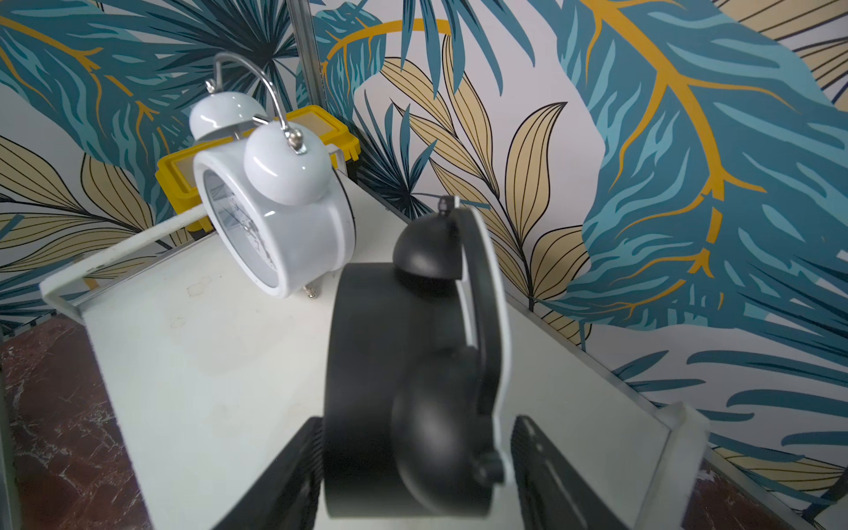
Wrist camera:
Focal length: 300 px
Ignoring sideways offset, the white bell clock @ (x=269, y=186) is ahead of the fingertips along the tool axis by 2.4 inches.
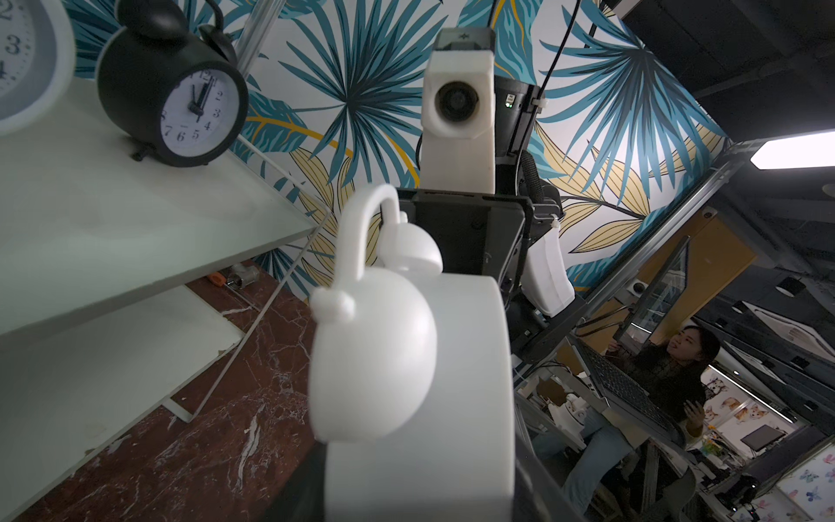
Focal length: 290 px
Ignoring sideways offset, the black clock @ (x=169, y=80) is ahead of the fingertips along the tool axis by 6.4 inches.
